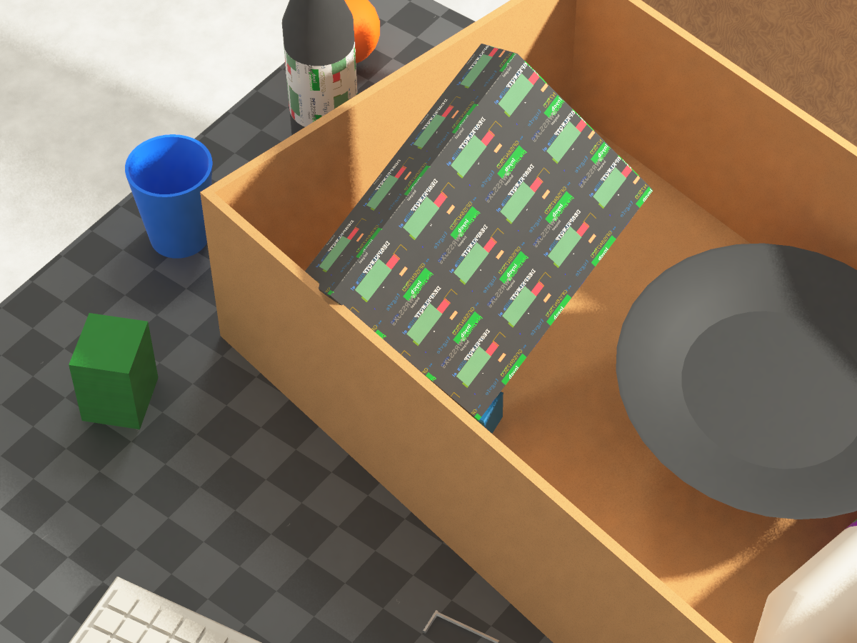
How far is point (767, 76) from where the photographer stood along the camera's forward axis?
87.66 inches

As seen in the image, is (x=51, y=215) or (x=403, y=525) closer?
(x=403, y=525)

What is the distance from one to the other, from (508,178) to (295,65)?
0.29 meters

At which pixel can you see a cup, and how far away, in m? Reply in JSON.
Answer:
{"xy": [171, 176], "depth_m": 1.705}

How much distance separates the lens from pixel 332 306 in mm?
1448

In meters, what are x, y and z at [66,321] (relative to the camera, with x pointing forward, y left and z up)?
(1.664, 0.299, 0.000)

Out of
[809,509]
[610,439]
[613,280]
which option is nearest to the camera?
[809,509]

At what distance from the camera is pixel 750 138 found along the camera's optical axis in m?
1.63

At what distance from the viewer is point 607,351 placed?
5.356 feet

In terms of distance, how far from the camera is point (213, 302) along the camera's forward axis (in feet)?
5.50

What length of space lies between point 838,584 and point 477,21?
55.0 centimetres

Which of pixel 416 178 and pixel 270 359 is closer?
pixel 416 178

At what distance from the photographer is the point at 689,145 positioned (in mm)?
1699

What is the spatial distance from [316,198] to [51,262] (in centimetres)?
24.9

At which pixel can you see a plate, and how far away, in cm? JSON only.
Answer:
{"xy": [749, 378], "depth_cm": 152.4}

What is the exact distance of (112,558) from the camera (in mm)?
1514

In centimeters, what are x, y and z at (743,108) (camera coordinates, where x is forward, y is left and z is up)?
(161.4, -25.2, 17.0)

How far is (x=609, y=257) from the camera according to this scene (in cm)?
169.8

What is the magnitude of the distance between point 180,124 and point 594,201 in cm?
148.2
